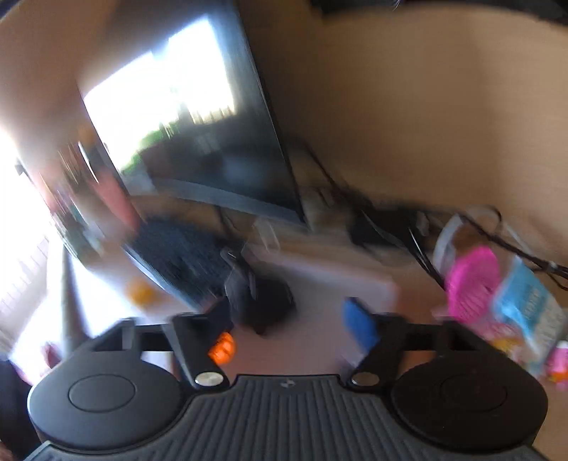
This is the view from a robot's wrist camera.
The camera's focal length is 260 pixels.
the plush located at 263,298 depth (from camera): 318 mm
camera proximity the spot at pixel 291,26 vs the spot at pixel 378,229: the spot at pixel 291,26
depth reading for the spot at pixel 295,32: 252 mm
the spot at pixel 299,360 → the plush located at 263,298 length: 89 mm
